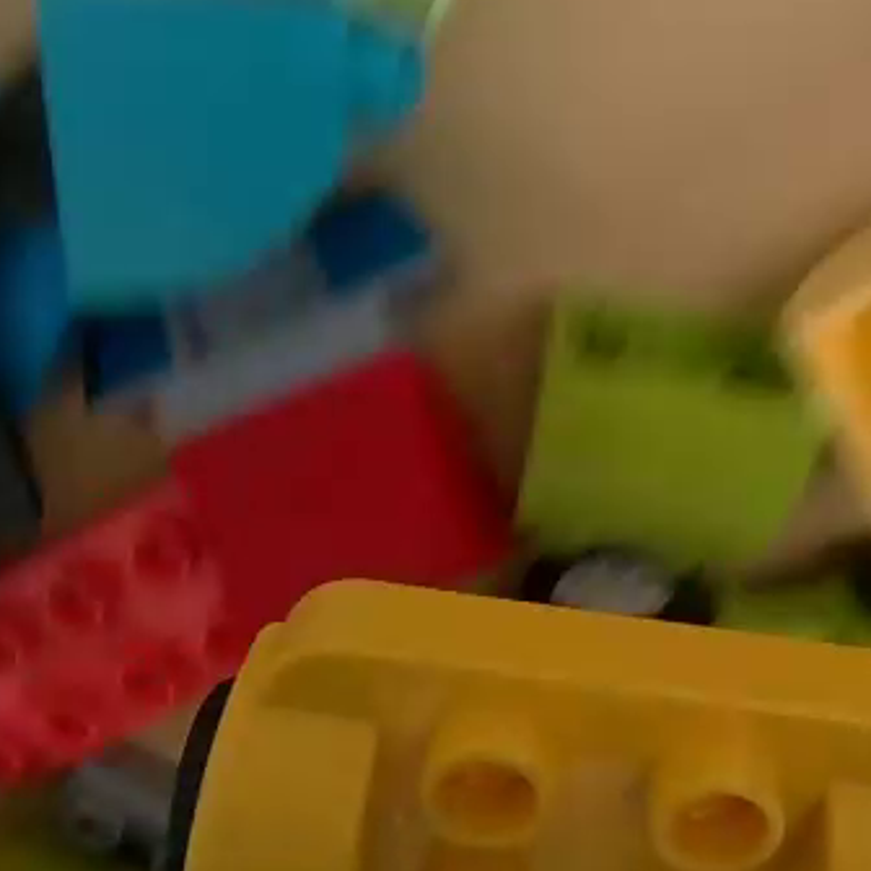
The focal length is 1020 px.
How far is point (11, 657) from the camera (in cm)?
14.7
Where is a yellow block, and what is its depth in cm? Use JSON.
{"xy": [543, 869], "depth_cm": 7.1}
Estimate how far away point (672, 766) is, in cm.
6.8
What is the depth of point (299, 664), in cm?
6.7
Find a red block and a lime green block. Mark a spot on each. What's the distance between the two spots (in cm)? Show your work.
Red block: at (104, 633), depth ≈ 14.4 cm
Lime green block: at (675, 447), depth ≈ 12.1 cm
Offset in the image plane ≈ 8.3 cm
Depth offset = 14.4 - 12.1 = 2.3 cm
Distance = √(offset in the image plane² + depth offset²) = √(8.3² + 2.3²) = 8.6 cm
